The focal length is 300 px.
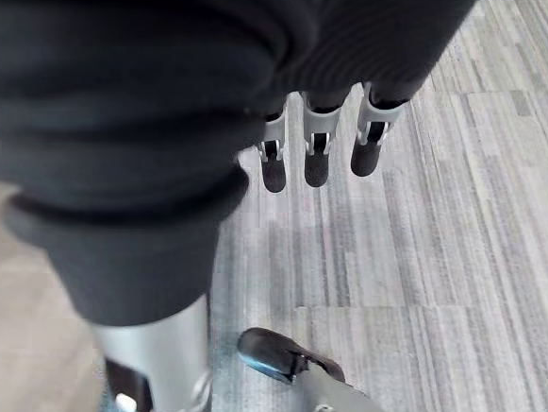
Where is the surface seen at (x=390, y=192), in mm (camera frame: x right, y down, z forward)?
(251, -28, 660)

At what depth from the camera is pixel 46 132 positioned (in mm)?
56

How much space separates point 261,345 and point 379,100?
455mm

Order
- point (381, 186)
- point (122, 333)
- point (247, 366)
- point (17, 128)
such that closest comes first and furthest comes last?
point (17, 128)
point (122, 333)
point (247, 366)
point (381, 186)

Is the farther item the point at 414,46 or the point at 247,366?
the point at 247,366

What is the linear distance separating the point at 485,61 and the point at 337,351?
795mm

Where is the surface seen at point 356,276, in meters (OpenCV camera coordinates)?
(0.161, 0.139, 0.587)

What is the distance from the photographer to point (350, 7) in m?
0.065

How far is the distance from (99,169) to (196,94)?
25mm

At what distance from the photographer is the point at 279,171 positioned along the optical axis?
0.611 feet

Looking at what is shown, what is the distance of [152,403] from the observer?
8.9cm

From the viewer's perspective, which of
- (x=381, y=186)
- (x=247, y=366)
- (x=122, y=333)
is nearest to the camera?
(x=122, y=333)

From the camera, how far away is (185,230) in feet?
0.233

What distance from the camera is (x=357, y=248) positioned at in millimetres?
610

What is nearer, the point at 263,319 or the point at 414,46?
the point at 414,46

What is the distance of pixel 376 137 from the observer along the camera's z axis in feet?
0.499

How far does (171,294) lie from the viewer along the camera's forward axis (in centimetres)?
7.8

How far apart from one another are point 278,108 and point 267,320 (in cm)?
49.0

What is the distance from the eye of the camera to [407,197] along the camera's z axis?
655mm

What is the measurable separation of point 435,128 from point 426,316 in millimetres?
424

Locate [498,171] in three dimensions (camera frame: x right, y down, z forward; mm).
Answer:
(484, -72, 677)

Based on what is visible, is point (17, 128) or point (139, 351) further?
point (139, 351)

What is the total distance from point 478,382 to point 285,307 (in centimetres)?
35.9
